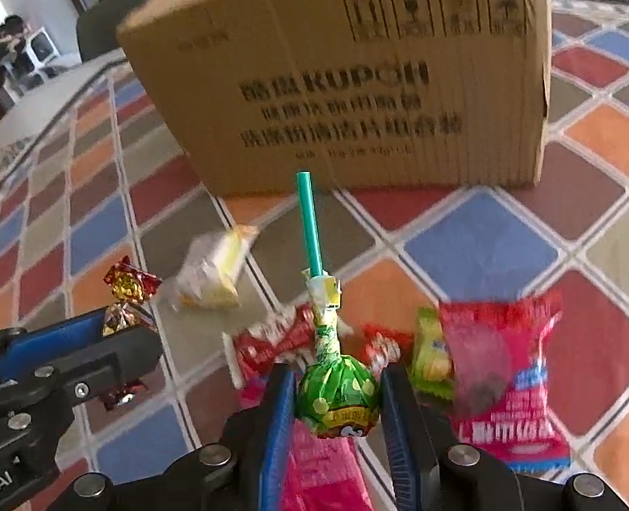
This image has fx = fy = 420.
Quick one: depth of the spot at pixel (120,493)?
A. 2.5 inches
B. 3.7 inches
C. 8.0 inches
D. 5.5 inches
-> A
Quick one: depth of the spot at pixel (549,379)?
A. 18.5 inches
B. 11.0 inches
C. 6.5 inches
D. 31.1 inches
-> C
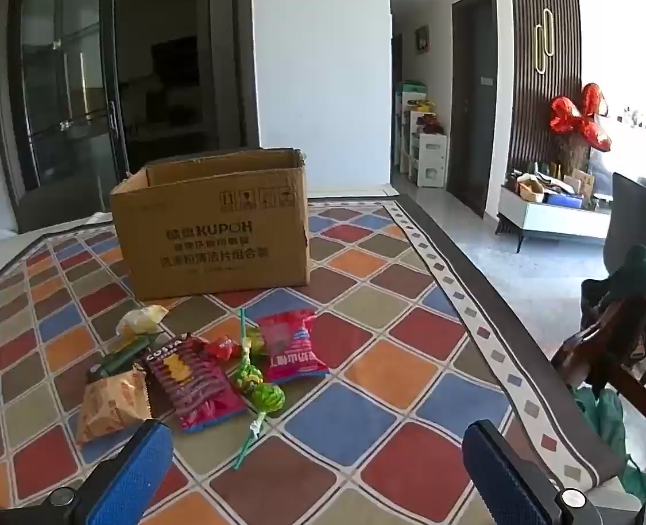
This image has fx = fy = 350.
Quick one: depth of the spot at pixel (394,223)?
A. 25.2 inches
B. 14.3 inches
C. 44.6 inches
-> A
Quick one: depth of the spot at pixel (582,356)?
A. 10.1 inches
B. 15.5 inches
-> B
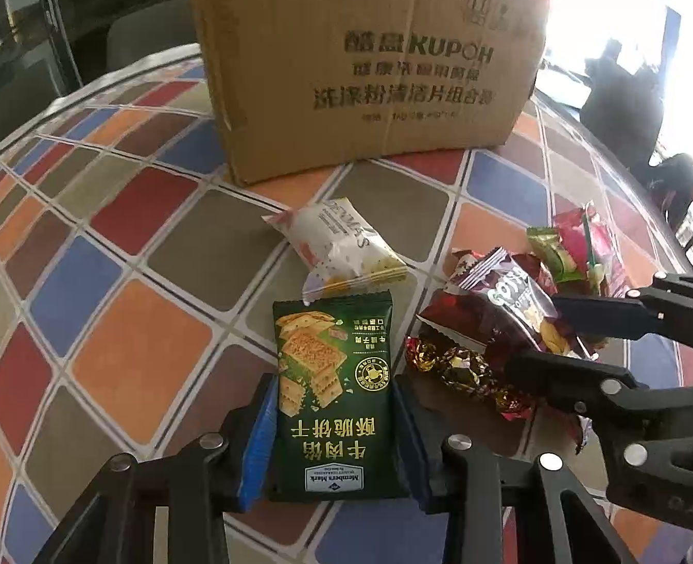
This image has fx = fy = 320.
Quick one: depth of the spot at pixel (460,486)?
A. 4.8 inches
B. 2.5 inches
C. 0.7 inches
D. 1.3 inches
-> B
Quick one: depth of the spot at pixel (579,439)?
A. 3.0 inches
B. 4.3 inches
-> B
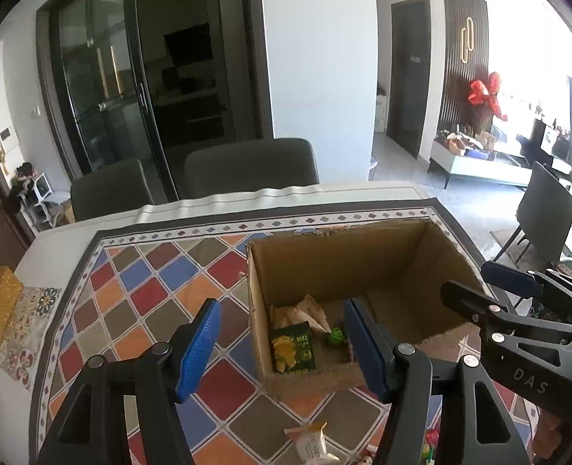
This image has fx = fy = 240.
Quick one: depth of the spot at pixel (340,390)?
A. 16.9 inches
B. 9.8 inches
-> B
Quick one: depth of the spot at pixel (384,121)?
A. 120.6 inches
B. 69.5 inches
C. 209.3 inches
D. 40.1 inches
-> A
